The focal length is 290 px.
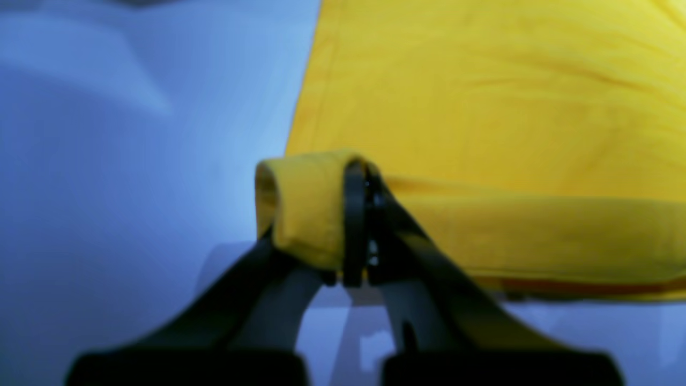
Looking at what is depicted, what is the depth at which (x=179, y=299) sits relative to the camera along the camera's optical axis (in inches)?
8.43

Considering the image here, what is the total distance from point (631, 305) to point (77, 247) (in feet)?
1.39

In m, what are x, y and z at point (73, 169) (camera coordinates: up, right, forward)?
(0.022, -0.226, 0.236)

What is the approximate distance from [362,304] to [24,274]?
0.838 feet

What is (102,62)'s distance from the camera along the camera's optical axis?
0.26 metres

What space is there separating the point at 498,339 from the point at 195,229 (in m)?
0.23

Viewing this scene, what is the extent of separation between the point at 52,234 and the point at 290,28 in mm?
267

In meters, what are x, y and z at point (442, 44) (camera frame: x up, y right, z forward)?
(0.146, 0.090, 0.279)

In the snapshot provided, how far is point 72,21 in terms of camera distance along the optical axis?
271 millimetres

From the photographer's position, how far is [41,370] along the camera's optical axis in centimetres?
19.9

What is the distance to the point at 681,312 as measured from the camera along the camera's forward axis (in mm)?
212

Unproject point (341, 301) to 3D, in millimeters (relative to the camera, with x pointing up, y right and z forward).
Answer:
(-78, -5, 216)

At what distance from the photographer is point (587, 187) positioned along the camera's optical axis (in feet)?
0.79

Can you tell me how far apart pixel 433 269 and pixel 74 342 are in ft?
0.89

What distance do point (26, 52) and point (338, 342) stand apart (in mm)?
377

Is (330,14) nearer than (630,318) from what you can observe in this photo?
No

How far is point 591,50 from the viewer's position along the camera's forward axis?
0.915 feet

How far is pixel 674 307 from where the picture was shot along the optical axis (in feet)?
0.70

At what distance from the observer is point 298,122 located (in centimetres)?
25.5
